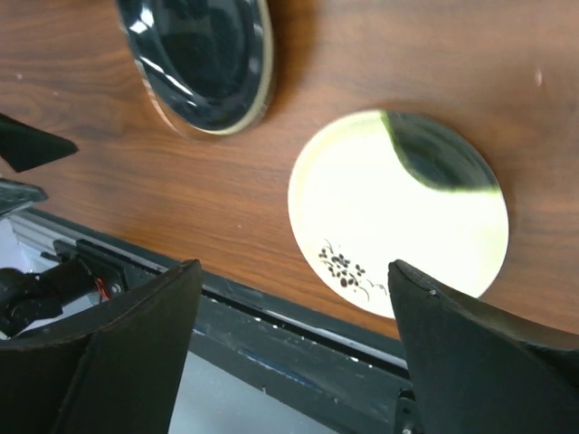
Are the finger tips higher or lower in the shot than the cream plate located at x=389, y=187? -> lower
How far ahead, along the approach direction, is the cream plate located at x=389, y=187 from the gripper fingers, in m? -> 0.093 m
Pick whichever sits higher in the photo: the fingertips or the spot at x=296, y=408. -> the fingertips
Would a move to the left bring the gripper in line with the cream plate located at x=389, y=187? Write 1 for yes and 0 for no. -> 0
